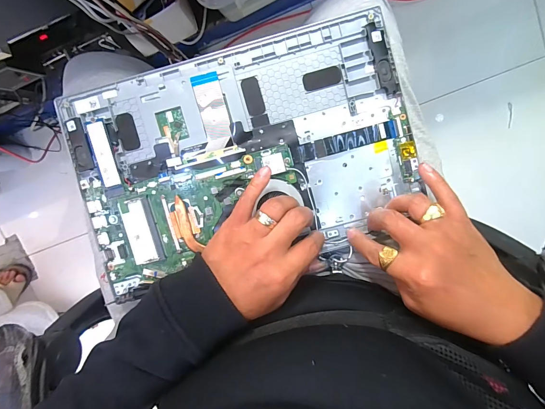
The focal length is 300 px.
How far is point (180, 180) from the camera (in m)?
0.317
